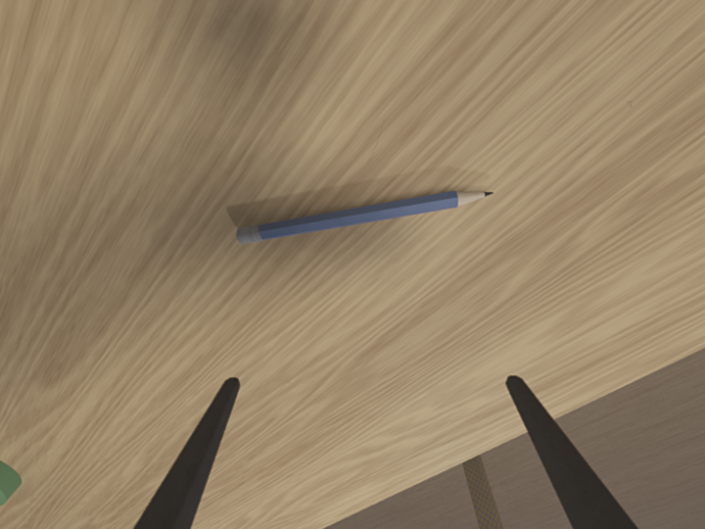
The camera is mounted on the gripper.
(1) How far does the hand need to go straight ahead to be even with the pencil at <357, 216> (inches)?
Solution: Approx. 3.4 in.
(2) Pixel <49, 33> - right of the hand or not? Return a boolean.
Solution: False
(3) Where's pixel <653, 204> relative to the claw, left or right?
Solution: Right.
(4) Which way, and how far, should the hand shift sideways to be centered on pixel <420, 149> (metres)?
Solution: Right 0.027 m.
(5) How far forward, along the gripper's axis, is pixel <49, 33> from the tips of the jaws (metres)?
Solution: Approx. 0.098 m.
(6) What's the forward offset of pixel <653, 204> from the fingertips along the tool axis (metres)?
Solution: Approx. 0.089 m.
